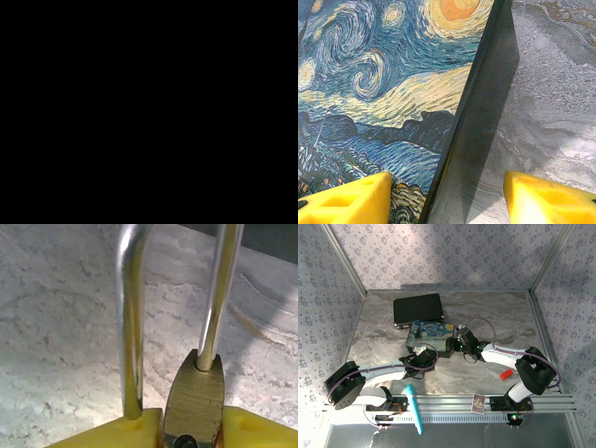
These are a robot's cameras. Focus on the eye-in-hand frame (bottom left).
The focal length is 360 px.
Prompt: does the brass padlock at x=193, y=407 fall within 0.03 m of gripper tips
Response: yes

